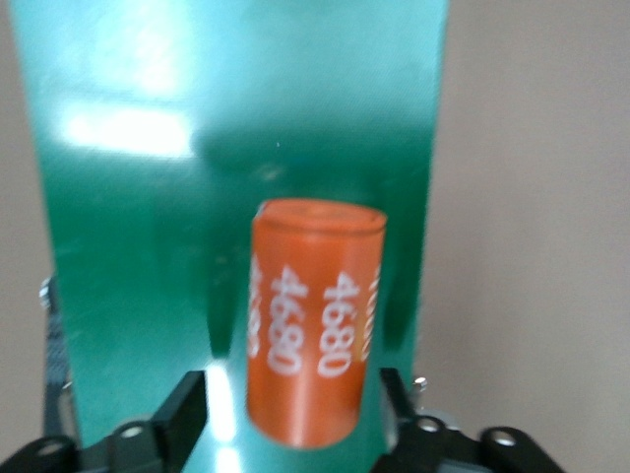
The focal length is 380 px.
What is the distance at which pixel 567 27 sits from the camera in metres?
0.203

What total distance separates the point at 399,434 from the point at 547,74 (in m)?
0.206

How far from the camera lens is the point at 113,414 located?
171 mm

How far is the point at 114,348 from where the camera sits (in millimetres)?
163

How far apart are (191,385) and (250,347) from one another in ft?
0.092

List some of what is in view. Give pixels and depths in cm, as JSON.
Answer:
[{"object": "orange cylinder", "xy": [313, 330], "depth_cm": 12.0}]

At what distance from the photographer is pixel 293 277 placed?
11.7 cm

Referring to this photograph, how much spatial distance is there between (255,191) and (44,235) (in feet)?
0.500

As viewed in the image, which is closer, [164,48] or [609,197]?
[164,48]

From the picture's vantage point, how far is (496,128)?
0.215 m

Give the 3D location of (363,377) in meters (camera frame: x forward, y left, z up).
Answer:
(0.138, -0.017, -0.050)

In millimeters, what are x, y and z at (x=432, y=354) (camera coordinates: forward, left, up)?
(247, -74, -74)

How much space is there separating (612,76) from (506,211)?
0.092 m

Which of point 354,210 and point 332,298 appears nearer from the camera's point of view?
point 332,298

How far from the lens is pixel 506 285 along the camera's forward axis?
240mm

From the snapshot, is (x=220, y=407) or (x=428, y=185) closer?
(x=428, y=185)

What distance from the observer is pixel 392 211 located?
15.1 cm

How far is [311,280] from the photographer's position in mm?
116
